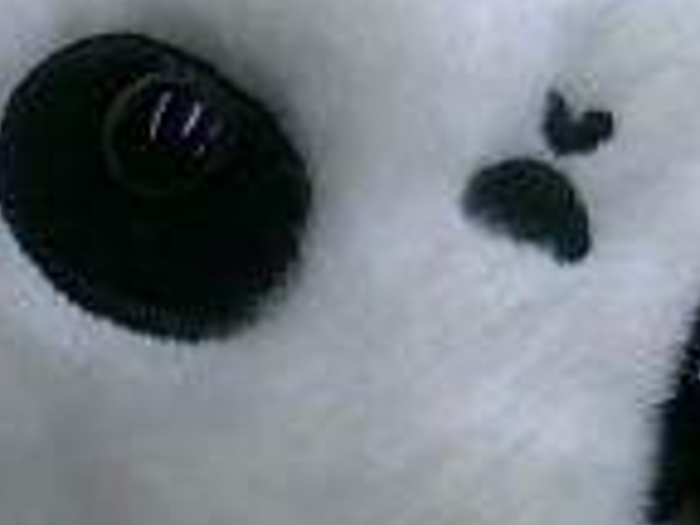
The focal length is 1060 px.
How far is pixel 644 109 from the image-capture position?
91 millimetres

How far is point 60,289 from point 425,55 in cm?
3.4

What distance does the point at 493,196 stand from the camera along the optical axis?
0.09 meters

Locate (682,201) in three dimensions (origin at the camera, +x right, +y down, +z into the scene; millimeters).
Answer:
(26, -5, 90)

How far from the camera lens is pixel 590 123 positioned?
0.298 ft

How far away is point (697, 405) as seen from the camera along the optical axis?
0.09 meters

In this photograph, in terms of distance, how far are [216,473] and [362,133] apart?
30 millimetres

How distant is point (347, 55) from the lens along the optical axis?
85 millimetres

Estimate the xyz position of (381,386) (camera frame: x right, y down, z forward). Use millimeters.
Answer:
(2, 10, 85)

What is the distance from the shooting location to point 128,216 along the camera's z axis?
0.245 feet

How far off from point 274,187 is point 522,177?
2.3cm

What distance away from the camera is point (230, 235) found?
76 millimetres

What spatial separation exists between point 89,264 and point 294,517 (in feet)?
0.08

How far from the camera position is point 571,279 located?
90 millimetres

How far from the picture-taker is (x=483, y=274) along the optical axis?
0.09 metres

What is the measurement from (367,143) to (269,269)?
0.02m

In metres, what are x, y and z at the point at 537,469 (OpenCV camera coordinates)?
(0.015, 0.017, 0.088)
